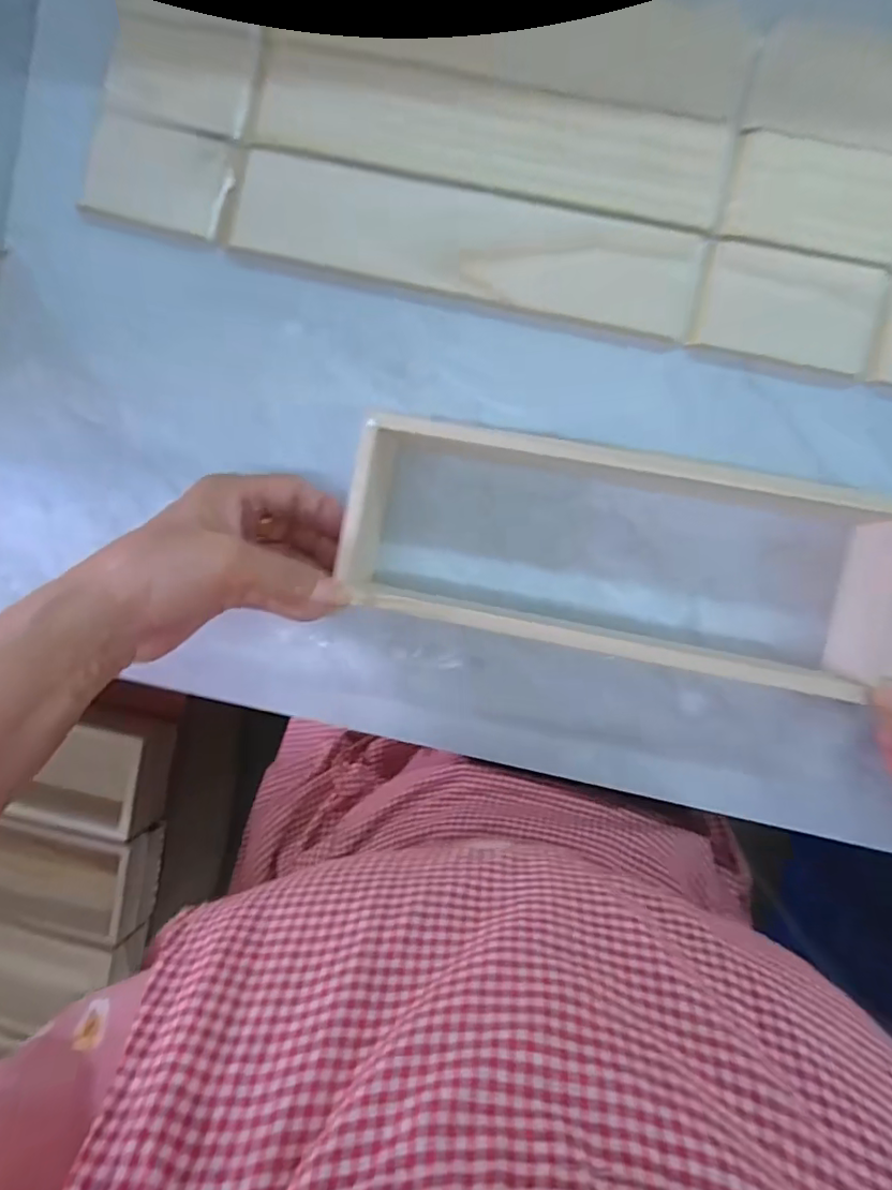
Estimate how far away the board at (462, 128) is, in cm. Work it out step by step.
Edges: (261, 91), (722, 179)
True size ≈ 26.5 cm
Size in pixels = √((722 − 261)² + (179 − 91)²) = 469 px
Focal length ≈ 610 px
Distance = focal length × true size / size in pixels = 610 × 26.5 / 469 = 34.5 cm
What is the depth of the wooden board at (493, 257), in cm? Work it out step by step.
Edges: (239, 199), (695, 289)
True size ≈ 27.2 cm
Size in pixels = √((695 − 239)² + (289 − 199)²) = 465 px
Distance = focal length × true size / size in pixels = 610 × 27.2 / 465 = 35.7 cm
